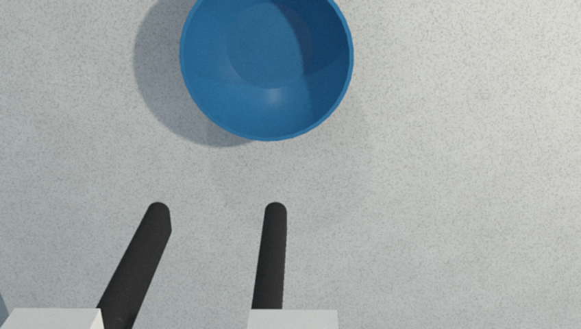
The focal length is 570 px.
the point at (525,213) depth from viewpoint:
49 centimetres.
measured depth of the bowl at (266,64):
43 centimetres.
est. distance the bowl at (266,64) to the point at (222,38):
4 centimetres.
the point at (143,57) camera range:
44 centimetres.
